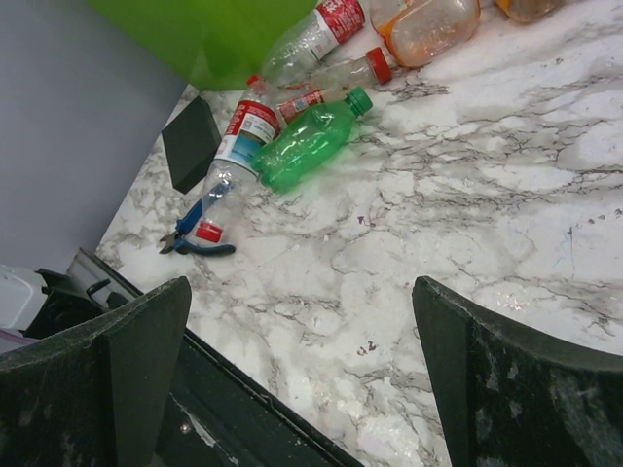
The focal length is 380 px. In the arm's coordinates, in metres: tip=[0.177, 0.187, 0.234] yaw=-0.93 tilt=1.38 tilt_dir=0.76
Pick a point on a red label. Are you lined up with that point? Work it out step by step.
Red label: pixel (290, 109)
Going straight down, the gripper lands at: (449, 363)
Offset right in the picture ≈ -0.127 m
Offset up in the picture ≈ 0.305 m
Picture right, in the arm's axes = (cos(yaw), sin(yaw)) = (cos(-0.93), sin(-0.93)) = (0.598, -0.802)
Picture up, in the arm's axes = (-sin(yaw), cos(yaw)) = (0.802, 0.598)
Move = offset right × picture right + offset up × picture up = -0.127 × (0.598, -0.802) + 0.305 × (0.802, 0.598) = (0.169, 0.284) m
Target = tip + move = (0.177, 0.187) + (0.169, 0.284) = (0.346, 0.471) m
Length of the move = √(0.169² + 0.284²) = 0.330 m
Lined up (within 0.02 m)? 0.330 ≥ 0.02, so no
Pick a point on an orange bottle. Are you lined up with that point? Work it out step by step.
Orange bottle: pixel (419, 29)
Going straight down, the gripper lands at: (449, 363)
Offset right in the picture ≈ 0.040 m, ignoring height (the point only appears left of the landing spot because of the viewpoint)
Offset up in the picture ≈ 0.340 m
Picture right, in the arm's axes = (cos(yaw), sin(yaw)) = (cos(-0.93), sin(-0.93)) = (0.598, -0.802)
Picture up, in the arm's axes = (-sin(yaw), cos(yaw)) = (0.802, 0.598)
Move = offset right × picture right + offset up × picture up = 0.040 × (0.598, -0.802) + 0.340 × (0.802, 0.598) = (0.297, 0.171) m
Target = tip + move = (0.177, 0.187) + (0.297, 0.171) = (0.474, 0.358) m
Length of the move = √(0.297² + 0.171²) = 0.343 m
Lined up (within 0.02 m)? 0.343 ≥ 0.02, so no
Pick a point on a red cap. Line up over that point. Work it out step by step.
Red cap: pixel (377, 60)
Going straight down, the gripper lands at: (449, 363)
Offset right in the picture ≈ -0.014 m
Offset up in the picture ≈ 0.336 m
Picture right, in the arm's axes = (cos(yaw), sin(yaw)) = (cos(-0.93), sin(-0.93)) = (0.598, -0.802)
Picture up, in the arm's axes = (-sin(yaw), cos(yaw)) = (0.802, 0.598)
Move = offset right × picture right + offset up × picture up = -0.014 × (0.598, -0.802) + 0.336 × (0.802, 0.598) = (0.261, 0.212) m
Target = tip + move = (0.177, 0.187) + (0.261, 0.212) = (0.438, 0.399) m
Length of the move = √(0.261² + 0.212²) = 0.336 m
Already lined up (within 0.02 m)? 0.336 ≥ 0.02, so no
